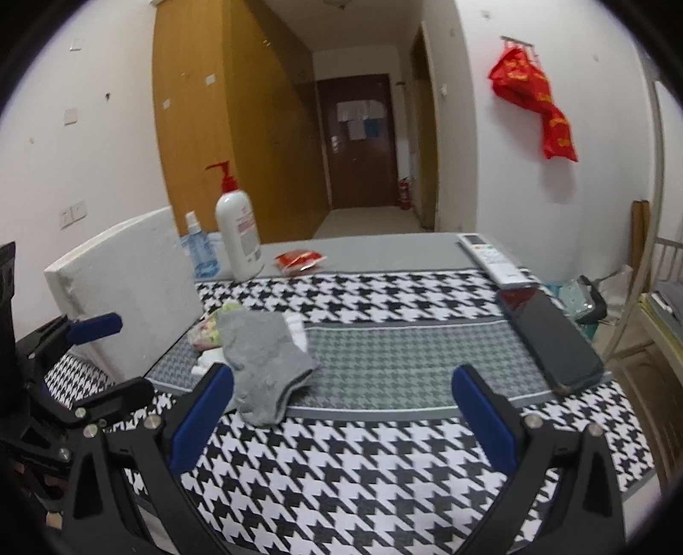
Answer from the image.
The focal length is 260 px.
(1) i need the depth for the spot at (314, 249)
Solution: 499 mm
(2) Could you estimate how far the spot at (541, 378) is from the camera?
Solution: 180 mm
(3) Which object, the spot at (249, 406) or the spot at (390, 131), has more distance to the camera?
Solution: the spot at (390, 131)
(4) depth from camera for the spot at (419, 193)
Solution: 2716 mm
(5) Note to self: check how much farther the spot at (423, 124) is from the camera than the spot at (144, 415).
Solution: 1971 mm
